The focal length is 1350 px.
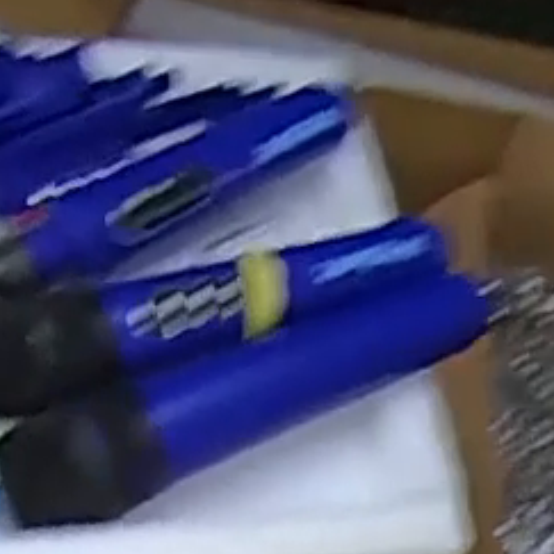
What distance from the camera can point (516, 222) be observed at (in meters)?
1.079

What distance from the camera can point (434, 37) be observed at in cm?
142.7

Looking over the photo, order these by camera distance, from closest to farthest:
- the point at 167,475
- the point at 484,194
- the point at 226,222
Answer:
the point at 167,475
the point at 226,222
the point at 484,194

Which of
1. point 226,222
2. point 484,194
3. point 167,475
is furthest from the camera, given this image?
point 484,194

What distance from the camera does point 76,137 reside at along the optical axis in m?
0.616

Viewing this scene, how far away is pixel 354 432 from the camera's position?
1.693 ft

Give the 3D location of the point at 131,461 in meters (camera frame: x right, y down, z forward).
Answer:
(-0.053, 0.068, 0.492)

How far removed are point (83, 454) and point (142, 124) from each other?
8.00 inches

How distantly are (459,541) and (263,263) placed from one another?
13.1 centimetres

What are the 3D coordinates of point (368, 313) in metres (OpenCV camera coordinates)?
(0.036, 0.014, 0.536)

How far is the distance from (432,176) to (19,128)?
0.494 m

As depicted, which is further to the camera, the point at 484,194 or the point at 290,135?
the point at 484,194

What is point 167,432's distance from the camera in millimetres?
503

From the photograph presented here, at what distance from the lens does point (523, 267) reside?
3.647 feet

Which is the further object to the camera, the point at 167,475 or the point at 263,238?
the point at 263,238

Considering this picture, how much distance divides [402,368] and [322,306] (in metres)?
0.039

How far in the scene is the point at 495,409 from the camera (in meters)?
1.053

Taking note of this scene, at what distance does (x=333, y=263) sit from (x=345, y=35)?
90.9 cm

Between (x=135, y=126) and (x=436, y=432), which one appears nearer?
(x=436, y=432)

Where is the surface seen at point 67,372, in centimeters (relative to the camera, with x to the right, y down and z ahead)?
(-7.7, 3.5, 49.3)

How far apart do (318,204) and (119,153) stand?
3.72 inches

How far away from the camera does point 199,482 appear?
1.630 feet

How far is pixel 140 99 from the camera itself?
0.637 metres
